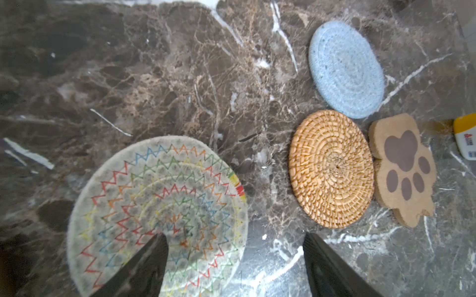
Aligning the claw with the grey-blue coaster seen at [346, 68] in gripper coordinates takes 124 mm right and 79 mm up.
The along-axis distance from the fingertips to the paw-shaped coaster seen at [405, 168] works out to 102 mm.
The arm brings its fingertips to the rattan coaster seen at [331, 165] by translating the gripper 94 mm right, 2 mm up and 74 mm forward.
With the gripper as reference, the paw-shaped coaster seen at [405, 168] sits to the right.
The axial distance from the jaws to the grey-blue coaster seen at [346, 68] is 138 mm.
